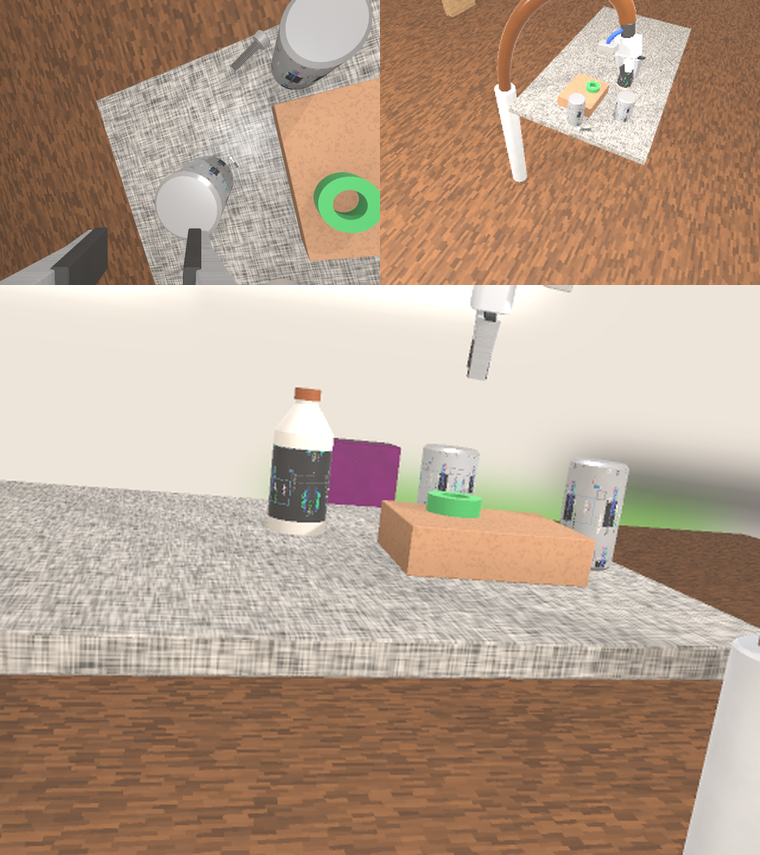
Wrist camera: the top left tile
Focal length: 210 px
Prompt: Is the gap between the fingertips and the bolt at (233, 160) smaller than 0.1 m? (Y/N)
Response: N

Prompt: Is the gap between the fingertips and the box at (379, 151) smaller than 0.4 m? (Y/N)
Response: Y

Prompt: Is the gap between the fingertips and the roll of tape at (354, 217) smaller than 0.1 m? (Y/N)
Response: N

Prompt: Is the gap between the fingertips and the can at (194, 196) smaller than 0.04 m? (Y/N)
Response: N

